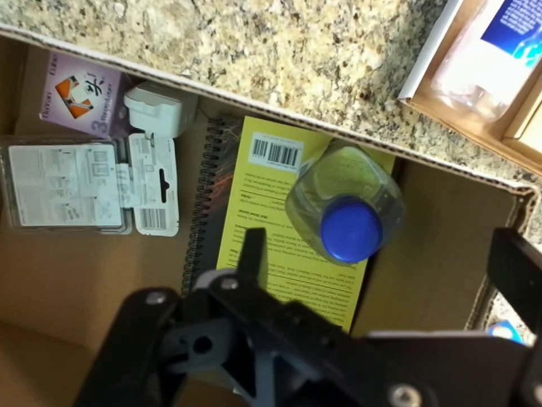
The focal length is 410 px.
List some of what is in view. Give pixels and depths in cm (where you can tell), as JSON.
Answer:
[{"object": "clear blister pack", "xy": [65, 183]}, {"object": "yellow-backed spiral book", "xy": [279, 238], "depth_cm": 38.5}, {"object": "purple carton", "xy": [84, 96], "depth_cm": 35.9}, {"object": "blue cap", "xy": [350, 228], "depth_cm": 19.3}, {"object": "blue label", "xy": [505, 56], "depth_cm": 30.6}]

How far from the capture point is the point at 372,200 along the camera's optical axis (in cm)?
22.7

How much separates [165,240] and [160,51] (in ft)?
0.614

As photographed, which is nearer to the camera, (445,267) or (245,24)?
(445,267)

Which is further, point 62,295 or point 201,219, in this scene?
point 62,295

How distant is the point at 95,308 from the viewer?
0.469 metres

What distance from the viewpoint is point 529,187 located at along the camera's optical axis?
0.491 ft

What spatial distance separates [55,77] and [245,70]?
0.161 metres

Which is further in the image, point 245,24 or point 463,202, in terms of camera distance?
point 245,24

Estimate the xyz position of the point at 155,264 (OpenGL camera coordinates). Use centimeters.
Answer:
(-12.1, -6.5, -45.0)

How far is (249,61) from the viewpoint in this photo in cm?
40.0

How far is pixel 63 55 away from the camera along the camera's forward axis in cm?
35.4

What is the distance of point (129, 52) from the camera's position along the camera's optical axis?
0.412 m

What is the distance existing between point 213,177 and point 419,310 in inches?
9.82

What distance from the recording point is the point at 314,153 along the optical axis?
1.200ft

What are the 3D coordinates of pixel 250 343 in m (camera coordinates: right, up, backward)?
(-0.005, -0.033, -0.099)

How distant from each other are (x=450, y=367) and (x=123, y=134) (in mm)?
363

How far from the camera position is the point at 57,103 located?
36.3cm
